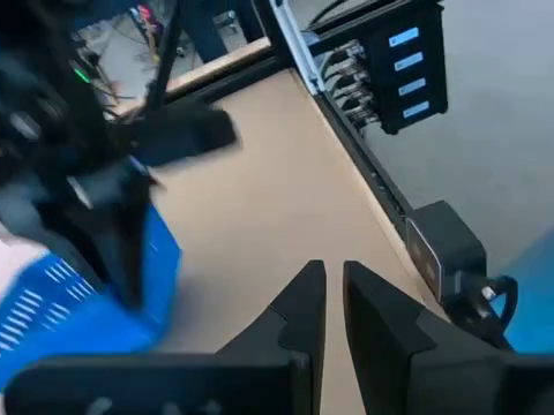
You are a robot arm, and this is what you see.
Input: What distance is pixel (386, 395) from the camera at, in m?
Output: 0.066
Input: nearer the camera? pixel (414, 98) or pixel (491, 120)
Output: pixel (414, 98)
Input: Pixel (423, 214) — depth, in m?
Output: 0.215
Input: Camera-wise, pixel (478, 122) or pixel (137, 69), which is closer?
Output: pixel (478, 122)
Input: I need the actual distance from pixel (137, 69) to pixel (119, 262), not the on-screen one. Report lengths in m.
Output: 3.605
